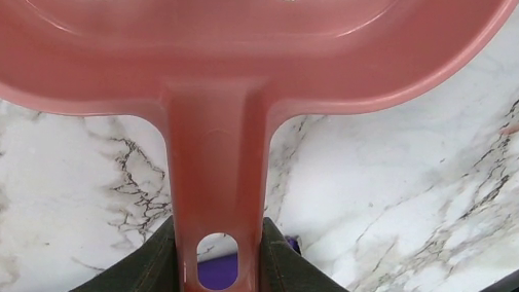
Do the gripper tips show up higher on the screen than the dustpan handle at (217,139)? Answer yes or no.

No

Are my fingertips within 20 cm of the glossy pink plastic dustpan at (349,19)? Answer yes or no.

Yes

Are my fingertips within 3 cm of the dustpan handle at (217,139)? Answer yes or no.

No

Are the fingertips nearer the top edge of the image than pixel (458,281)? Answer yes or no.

Yes

